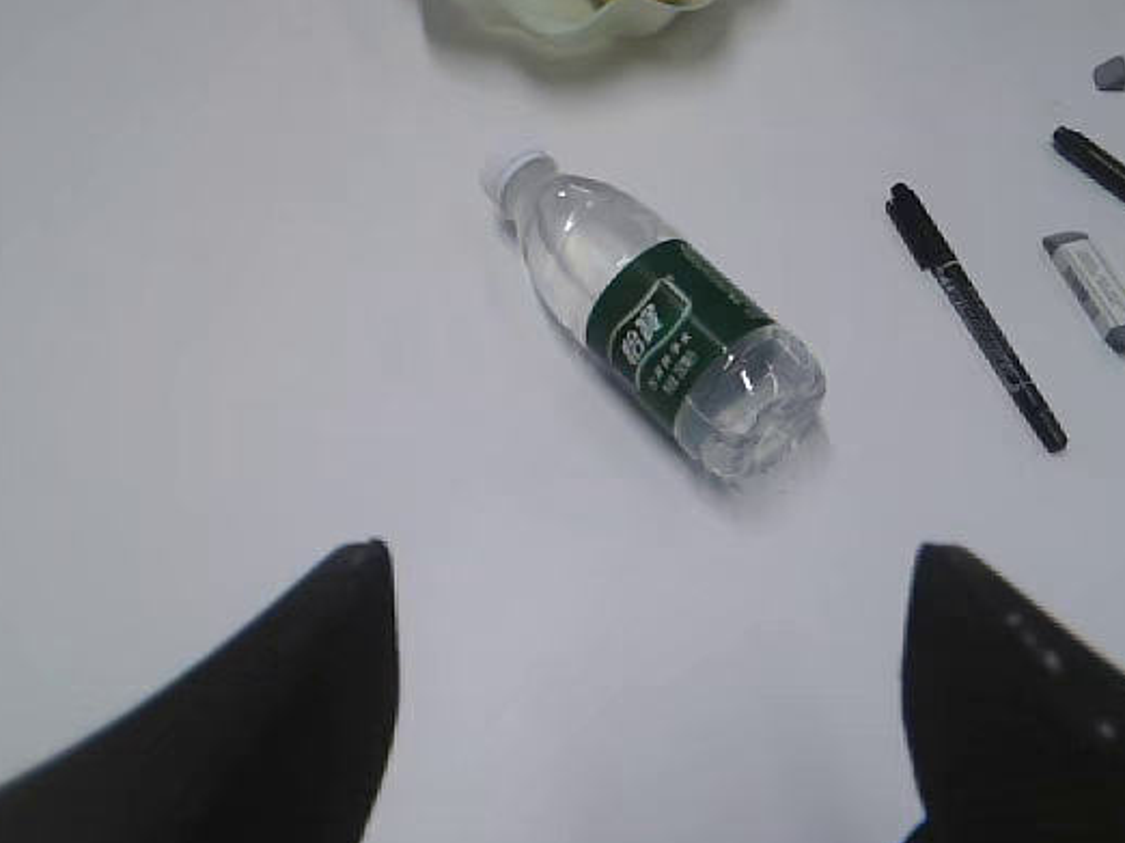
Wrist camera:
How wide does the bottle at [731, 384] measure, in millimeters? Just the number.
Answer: 56
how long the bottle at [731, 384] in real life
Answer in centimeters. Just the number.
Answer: 17.2
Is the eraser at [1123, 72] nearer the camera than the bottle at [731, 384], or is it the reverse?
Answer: bottle
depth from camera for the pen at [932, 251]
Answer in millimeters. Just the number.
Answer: 462
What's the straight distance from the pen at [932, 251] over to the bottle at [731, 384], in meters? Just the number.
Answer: 0.139
